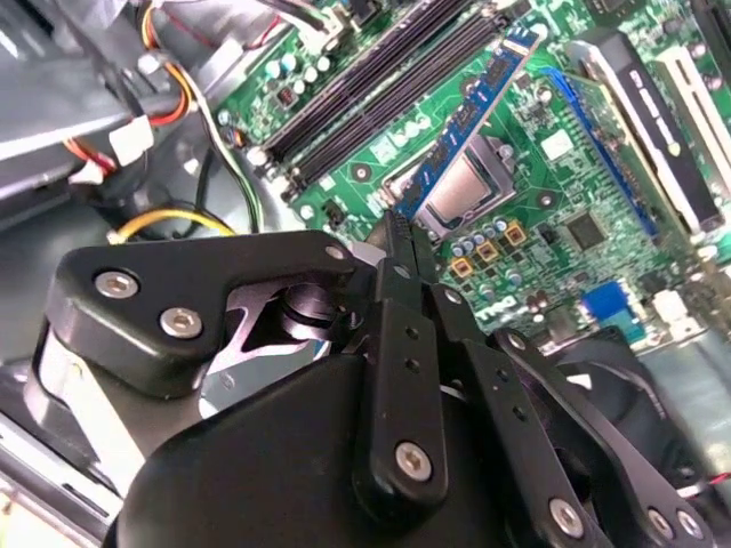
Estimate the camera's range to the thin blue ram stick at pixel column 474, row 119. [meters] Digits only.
0.173
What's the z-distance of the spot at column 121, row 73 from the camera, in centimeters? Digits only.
22.7
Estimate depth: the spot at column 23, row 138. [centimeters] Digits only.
15.1
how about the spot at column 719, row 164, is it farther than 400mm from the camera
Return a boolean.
false
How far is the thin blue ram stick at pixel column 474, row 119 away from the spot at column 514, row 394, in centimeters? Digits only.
11.7
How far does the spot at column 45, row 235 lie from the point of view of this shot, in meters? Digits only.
0.257
